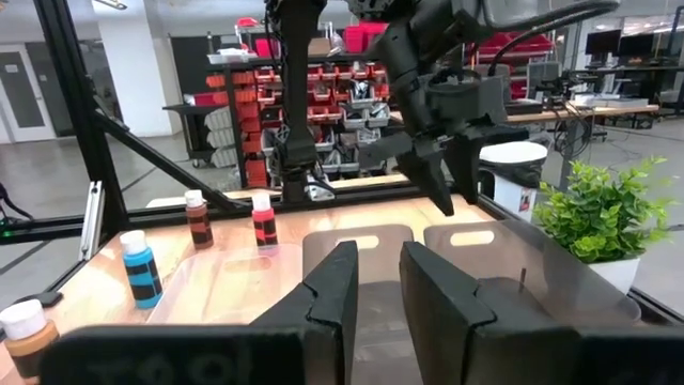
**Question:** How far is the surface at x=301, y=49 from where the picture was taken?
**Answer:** 59.0 cm

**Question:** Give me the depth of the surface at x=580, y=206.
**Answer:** 37.6 cm

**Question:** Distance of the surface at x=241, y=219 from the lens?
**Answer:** 73.5 cm

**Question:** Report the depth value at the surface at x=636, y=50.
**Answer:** 434.4 cm

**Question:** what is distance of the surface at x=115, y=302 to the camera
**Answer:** 47.4 cm

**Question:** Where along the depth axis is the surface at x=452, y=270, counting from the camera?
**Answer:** 8.3 cm

